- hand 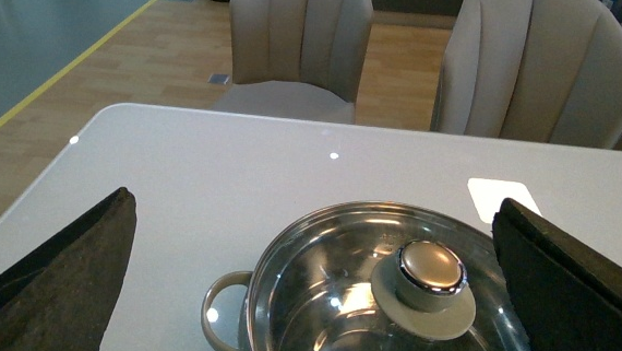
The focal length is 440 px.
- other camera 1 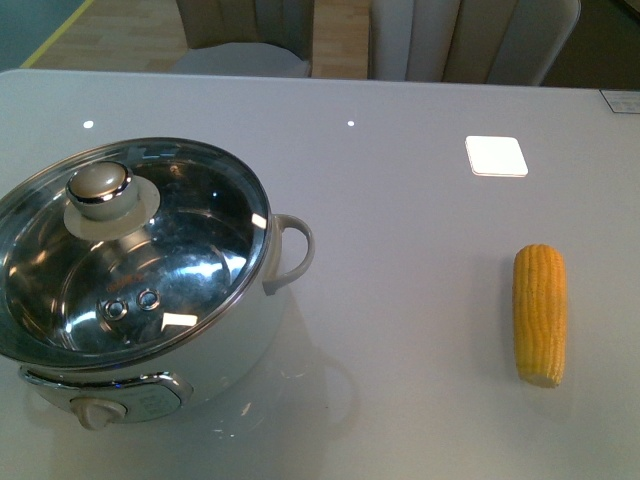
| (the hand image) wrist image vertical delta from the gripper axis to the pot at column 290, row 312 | 250 mm down |
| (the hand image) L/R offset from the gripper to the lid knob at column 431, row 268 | 95 mm to the right |
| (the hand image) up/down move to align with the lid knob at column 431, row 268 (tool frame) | 158 mm down |
